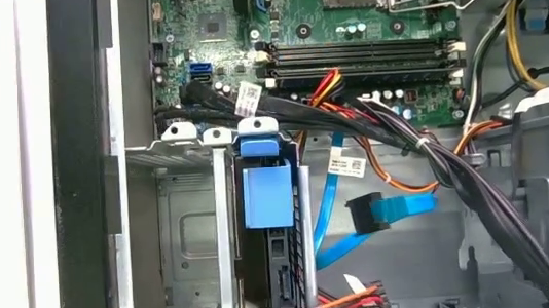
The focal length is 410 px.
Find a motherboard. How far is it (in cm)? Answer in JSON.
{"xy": [267, 3], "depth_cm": 31.8}
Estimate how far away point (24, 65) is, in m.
0.335
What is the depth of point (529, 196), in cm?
28.7
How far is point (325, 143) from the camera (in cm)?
33.0
